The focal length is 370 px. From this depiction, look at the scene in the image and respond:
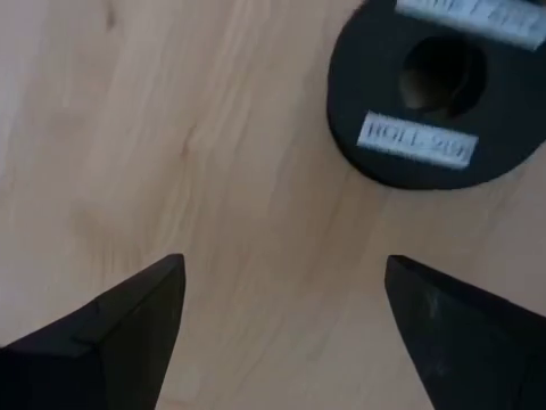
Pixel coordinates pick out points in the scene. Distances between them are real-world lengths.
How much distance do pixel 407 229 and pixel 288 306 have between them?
5.7 cm

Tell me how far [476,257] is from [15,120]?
0.209 meters

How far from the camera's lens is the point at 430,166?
117 mm

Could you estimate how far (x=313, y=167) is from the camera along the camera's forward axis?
0.149 meters

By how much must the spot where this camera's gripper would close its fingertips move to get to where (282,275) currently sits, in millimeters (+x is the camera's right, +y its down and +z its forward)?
(0, 9, 43)

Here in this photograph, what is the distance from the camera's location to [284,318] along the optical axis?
154 millimetres

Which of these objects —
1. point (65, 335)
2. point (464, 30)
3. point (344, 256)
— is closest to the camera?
point (65, 335)

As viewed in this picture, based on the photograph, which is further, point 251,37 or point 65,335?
point 251,37

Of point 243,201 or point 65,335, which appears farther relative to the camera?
point 243,201

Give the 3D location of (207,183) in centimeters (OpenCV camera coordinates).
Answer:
(-2.8, -0.9, 15.6)

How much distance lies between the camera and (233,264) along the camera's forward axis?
156 mm

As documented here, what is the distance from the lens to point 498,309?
73mm

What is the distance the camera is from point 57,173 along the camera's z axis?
0.543 feet

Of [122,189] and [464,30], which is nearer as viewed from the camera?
[464,30]

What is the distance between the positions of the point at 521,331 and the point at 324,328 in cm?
9.4

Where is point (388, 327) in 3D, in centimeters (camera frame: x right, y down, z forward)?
(4.6, 4.9, 14.8)

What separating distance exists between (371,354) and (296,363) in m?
0.031

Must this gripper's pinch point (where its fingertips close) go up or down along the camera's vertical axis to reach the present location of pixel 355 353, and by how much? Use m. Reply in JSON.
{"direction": "down", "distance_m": 0.040}

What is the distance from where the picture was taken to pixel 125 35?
158 mm

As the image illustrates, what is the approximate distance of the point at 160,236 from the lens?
16.0cm

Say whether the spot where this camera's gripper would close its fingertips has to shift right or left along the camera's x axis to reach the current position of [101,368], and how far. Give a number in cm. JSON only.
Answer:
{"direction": "left", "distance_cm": 3.2}

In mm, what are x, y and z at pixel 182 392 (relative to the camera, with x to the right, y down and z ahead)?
(-41, 84, 162)

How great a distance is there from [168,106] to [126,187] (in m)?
0.040

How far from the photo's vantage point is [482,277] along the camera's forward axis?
5.60 inches

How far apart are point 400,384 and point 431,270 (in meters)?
0.077

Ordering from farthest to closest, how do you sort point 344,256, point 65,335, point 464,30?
point 344,256, point 464,30, point 65,335

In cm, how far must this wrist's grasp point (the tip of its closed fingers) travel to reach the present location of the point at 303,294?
4.6
